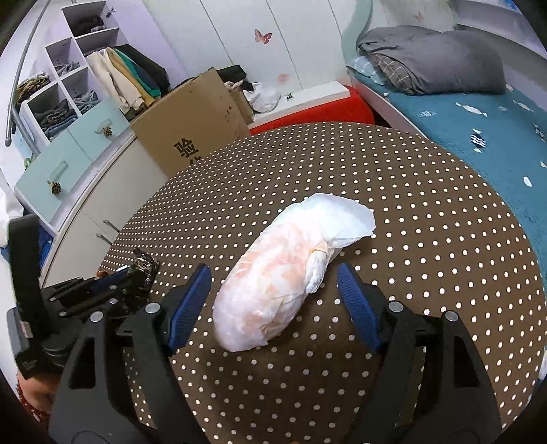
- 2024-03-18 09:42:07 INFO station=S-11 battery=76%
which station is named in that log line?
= station S-11
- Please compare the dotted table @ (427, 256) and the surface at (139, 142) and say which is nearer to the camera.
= dotted table @ (427, 256)
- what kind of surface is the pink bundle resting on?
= it's on a black surface covered in small light dots.
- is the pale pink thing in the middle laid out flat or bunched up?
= it's bunched up into a long, loose bundle.
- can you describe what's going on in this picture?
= a pale pink bundle sits in the middle of the view, with black gripper fingers reaching in from the bottom and another black gripper at the left. behind it there's a cardboard box, some shelves with folded and hanging clothes, and a bed with a grey pillow on a blue cover.
